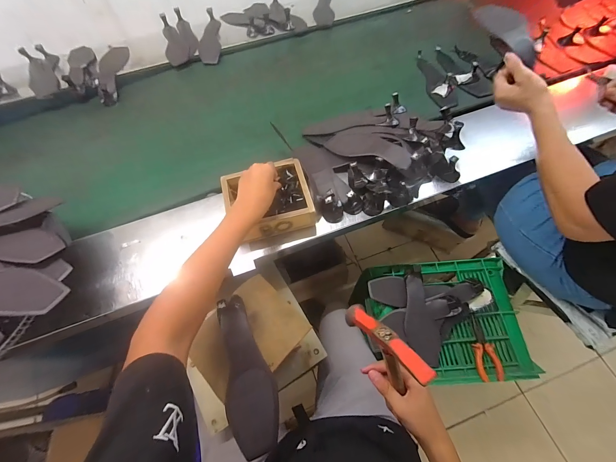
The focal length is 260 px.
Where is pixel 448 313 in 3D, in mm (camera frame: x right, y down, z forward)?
(356, 210, 667)

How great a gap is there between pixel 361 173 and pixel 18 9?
6.174 feet

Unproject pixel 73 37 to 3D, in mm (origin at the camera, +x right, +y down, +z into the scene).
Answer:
(-1235, -1015, 1378)

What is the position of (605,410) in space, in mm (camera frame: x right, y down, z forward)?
(1203, 727, 1061)

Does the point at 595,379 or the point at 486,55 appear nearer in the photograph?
the point at 486,55

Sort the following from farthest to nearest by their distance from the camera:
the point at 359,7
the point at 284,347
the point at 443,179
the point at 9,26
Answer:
the point at 9,26
the point at 359,7
the point at 443,179
the point at 284,347

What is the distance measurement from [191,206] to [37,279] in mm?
291

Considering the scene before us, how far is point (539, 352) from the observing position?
121.5 cm

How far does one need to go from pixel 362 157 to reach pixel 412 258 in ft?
3.050

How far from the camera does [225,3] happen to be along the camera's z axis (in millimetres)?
1505

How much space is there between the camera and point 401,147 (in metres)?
0.580

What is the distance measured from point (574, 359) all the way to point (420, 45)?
1.431 meters

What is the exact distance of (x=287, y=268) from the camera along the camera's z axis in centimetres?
120.9

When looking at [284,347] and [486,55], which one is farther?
[486,55]

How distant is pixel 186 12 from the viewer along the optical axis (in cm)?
146.9

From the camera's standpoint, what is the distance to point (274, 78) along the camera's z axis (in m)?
0.831

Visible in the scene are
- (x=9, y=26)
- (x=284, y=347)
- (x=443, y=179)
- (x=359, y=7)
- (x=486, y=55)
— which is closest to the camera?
(x=284, y=347)

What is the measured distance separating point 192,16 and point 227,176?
149.6 cm

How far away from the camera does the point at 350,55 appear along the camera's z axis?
0.874 metres

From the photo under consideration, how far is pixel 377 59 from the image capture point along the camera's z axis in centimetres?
84.4

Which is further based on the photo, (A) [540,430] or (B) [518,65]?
(A) [540,430]

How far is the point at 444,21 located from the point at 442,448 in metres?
1.198

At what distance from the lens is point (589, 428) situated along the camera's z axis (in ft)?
3.381
